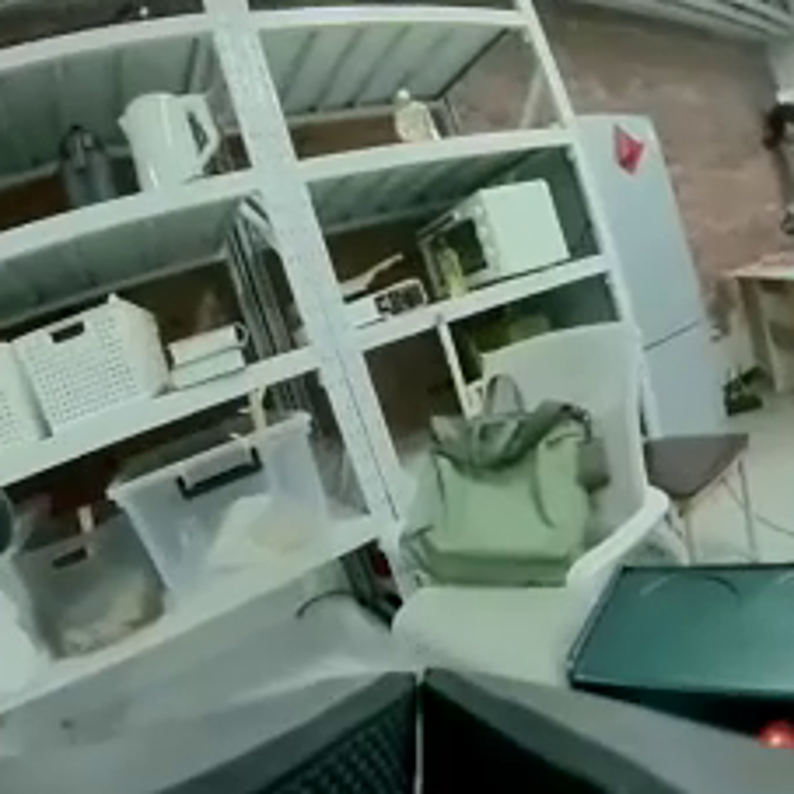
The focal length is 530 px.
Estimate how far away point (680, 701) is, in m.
0.305
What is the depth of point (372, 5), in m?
1.918
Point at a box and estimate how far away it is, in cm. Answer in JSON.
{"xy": [243, 505], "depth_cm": 104.5}
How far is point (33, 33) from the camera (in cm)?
133.8
